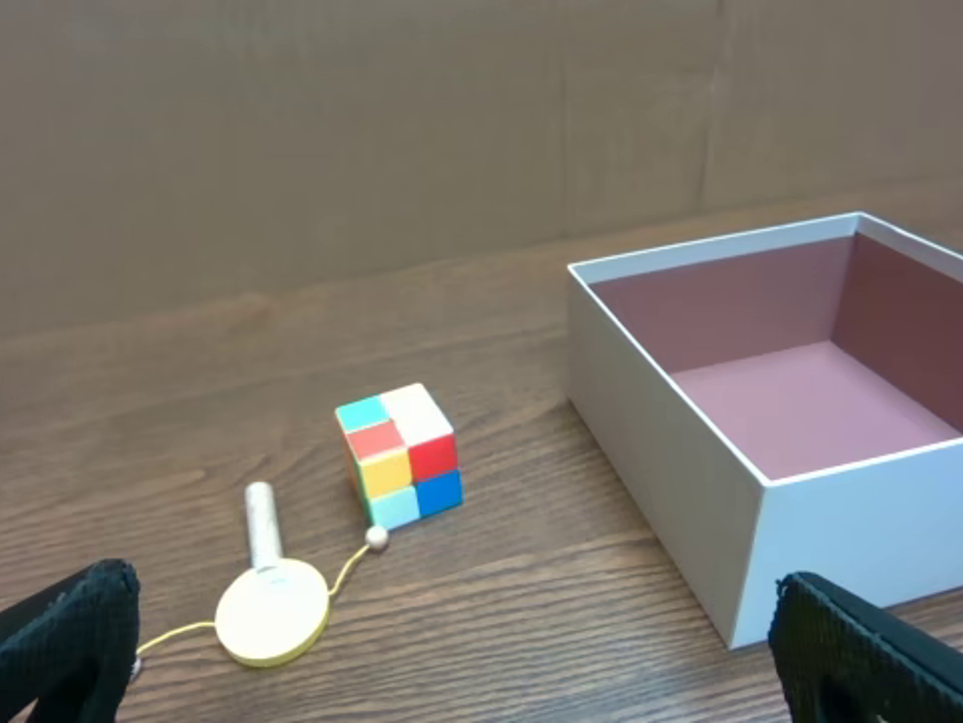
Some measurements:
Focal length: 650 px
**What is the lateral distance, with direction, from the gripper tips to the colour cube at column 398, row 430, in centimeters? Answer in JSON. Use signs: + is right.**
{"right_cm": -3.0}

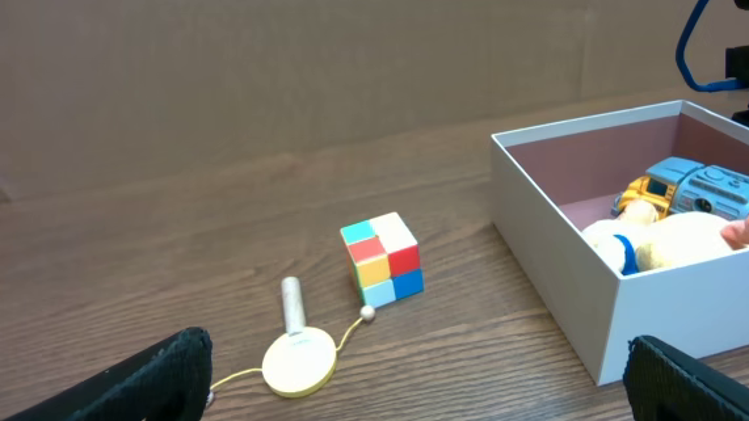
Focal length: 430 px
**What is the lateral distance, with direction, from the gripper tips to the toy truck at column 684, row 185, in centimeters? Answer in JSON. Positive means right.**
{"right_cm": 20.1}

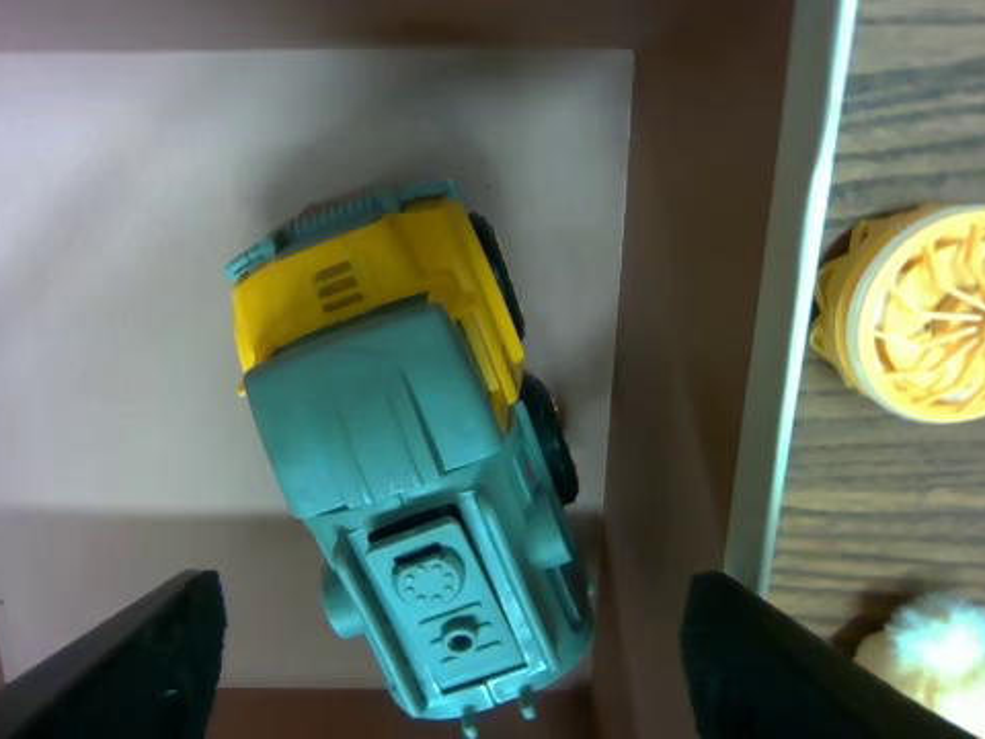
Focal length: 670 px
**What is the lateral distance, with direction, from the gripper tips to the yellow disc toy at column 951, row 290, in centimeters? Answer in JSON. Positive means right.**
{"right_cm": 11.8}

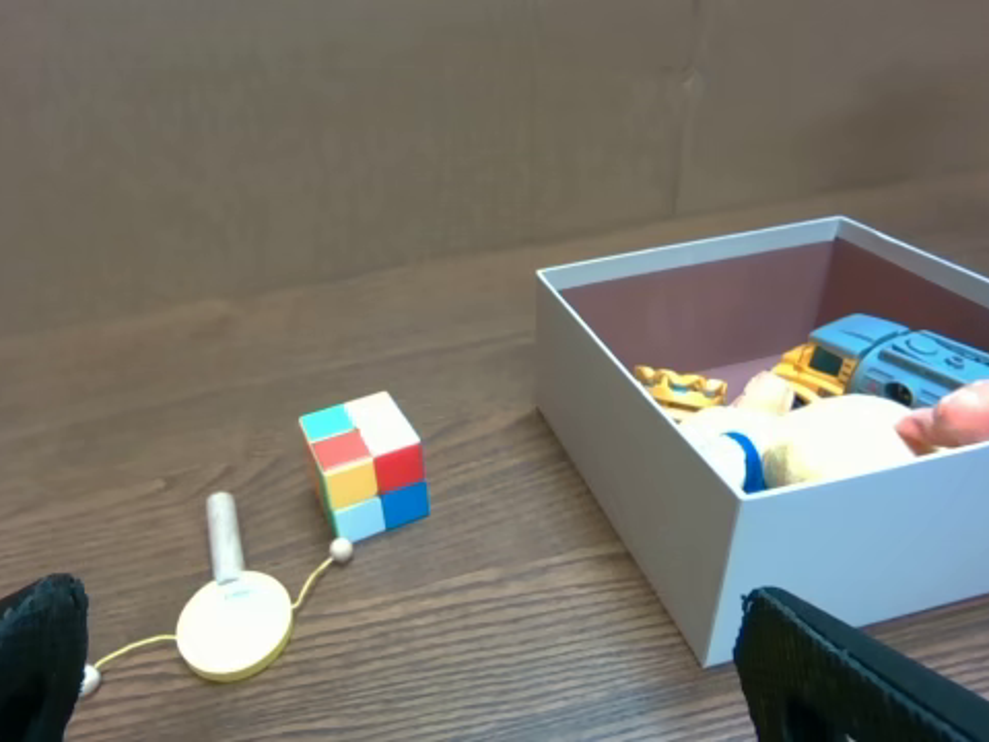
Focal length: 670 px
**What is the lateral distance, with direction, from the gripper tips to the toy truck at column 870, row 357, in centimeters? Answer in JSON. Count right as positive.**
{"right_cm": 21.4}

